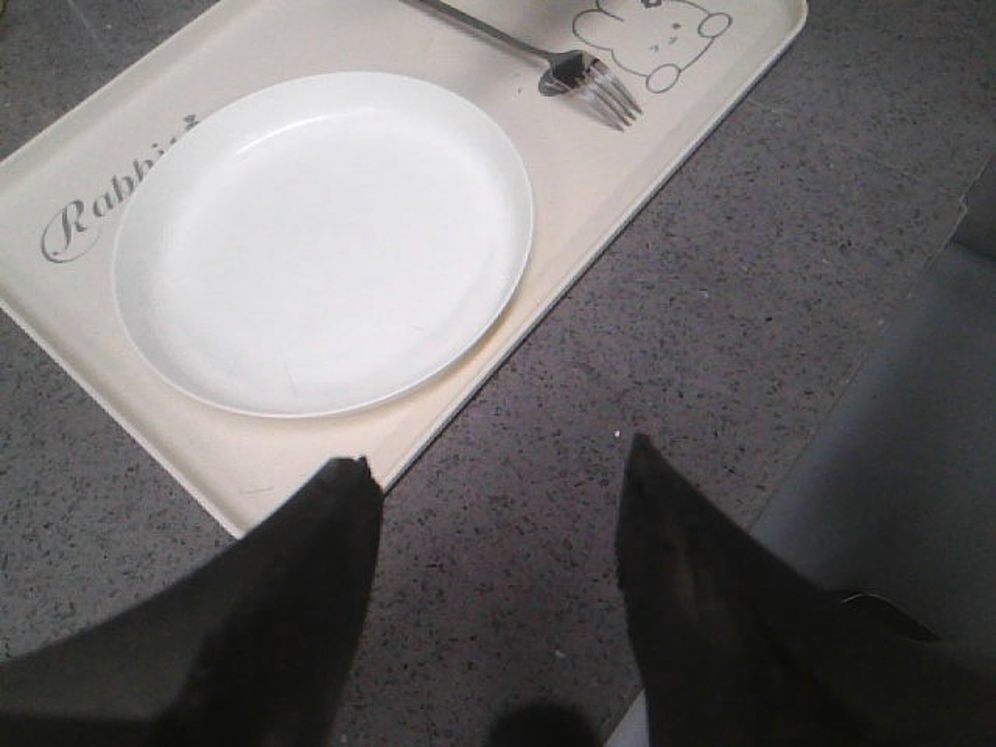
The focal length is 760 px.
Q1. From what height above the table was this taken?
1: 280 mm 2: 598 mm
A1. 1

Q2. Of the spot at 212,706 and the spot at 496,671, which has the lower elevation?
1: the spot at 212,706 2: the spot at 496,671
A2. 2

